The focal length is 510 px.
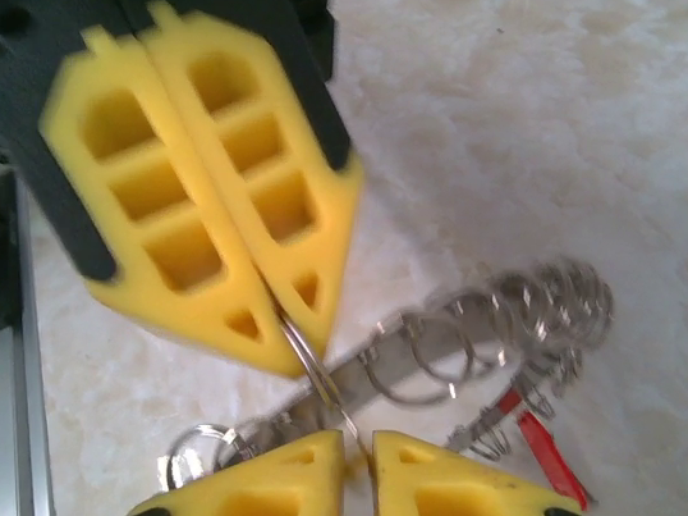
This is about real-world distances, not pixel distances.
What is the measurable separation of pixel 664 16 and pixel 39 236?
0.54m

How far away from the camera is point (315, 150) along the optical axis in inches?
3.49

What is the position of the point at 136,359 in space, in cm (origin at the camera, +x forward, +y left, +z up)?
(32.3, 13.3, -6.5)

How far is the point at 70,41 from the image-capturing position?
8.1cm

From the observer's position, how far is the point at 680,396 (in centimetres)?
23.9

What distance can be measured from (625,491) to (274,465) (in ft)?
0.70

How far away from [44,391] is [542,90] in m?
0.41

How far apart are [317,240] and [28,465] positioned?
30.5 centimetres

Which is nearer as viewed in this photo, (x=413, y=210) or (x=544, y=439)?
(x=544, y=439)

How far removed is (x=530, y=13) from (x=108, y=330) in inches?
17.06

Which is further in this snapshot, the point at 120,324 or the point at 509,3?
the point at 509,3

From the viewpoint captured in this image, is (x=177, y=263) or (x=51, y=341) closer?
(x=177, y=263)

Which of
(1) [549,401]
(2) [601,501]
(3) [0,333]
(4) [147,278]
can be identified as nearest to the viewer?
(4) [147,278]

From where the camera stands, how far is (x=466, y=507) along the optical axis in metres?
0.07

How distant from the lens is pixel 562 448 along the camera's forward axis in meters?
0.24

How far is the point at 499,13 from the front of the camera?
0.45 meters

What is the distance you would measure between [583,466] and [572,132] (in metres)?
0.23

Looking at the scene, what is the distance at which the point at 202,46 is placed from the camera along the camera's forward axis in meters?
0.08

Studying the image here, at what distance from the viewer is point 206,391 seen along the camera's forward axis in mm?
298

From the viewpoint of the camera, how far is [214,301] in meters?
0.08

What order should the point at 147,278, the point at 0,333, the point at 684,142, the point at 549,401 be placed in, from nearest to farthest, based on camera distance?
the point at 147,278 → the point at 549,401 → the point at 684,142 → the point at 0,333

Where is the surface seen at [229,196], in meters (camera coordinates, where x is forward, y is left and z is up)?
(0.085, 0.019, 0.010)

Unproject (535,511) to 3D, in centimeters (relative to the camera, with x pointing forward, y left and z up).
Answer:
(6.2, -2.4, -3.2)
